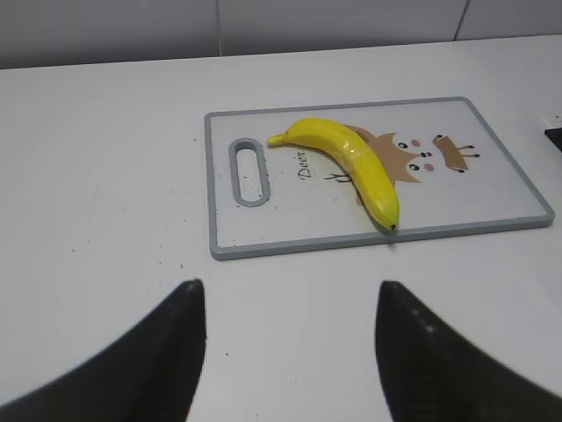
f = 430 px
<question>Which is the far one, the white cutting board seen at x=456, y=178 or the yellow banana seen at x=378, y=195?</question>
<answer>the white cutting board</answer>
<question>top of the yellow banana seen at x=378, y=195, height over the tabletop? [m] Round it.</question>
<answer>approx. 0.04 m</answer>
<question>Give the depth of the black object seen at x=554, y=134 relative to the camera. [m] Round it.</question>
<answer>approx. 0.54 m</answer>
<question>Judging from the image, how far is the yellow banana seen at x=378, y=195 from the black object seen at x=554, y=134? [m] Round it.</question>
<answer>approx. 0.29 m</answer>
